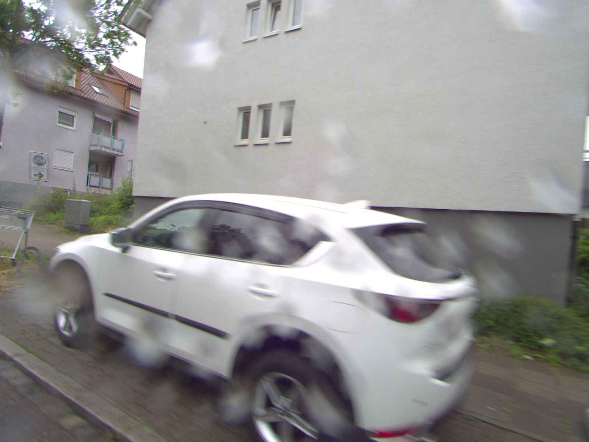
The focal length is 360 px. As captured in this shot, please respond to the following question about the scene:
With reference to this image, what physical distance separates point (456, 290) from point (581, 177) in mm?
5254

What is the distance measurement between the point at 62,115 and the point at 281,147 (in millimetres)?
23195

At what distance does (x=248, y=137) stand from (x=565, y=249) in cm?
755

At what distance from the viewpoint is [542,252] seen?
600cm

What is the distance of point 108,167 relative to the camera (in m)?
29.2

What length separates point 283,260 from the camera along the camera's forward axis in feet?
7.91

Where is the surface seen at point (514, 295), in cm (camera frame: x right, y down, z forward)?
(338, 111, 545)

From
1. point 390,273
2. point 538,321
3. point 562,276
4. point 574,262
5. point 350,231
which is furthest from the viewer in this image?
point 574,262

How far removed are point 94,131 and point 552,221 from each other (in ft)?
100.0

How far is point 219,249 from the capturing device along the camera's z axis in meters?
2.78

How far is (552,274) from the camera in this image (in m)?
5.91

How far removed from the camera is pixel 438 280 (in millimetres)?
2123

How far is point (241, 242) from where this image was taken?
2.64 m

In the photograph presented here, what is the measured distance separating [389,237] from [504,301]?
13.2ft

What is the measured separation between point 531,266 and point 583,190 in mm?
1569

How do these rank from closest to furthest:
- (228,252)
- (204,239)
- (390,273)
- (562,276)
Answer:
(390,273)
(228,252)
(204,239)
(562,276)

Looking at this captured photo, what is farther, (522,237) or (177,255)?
(522,237)

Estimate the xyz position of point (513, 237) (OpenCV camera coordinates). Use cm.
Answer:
(384, 28, 624)

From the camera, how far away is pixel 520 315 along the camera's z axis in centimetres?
509

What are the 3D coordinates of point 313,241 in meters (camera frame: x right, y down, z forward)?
(0.12, 0.13, 2.39)

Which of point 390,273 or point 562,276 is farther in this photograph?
point 562,276

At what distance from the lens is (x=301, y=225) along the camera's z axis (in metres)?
2.50

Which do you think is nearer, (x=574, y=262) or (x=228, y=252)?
(x=228, y=252)
